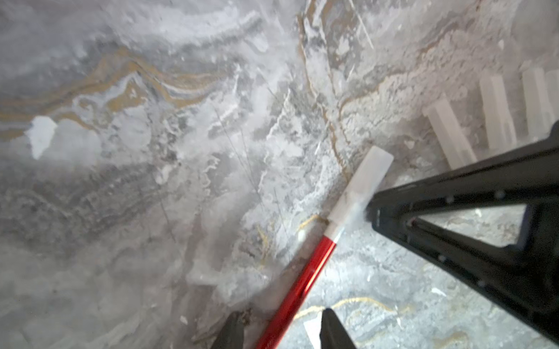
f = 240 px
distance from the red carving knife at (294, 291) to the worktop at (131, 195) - 8 cm
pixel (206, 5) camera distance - 9 cm
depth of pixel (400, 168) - 13 cm
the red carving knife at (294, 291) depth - 11 cm
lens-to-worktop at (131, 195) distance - 9 cm
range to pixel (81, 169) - 8 cm
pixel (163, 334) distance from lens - 9 cm
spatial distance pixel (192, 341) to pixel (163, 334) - 1 cm
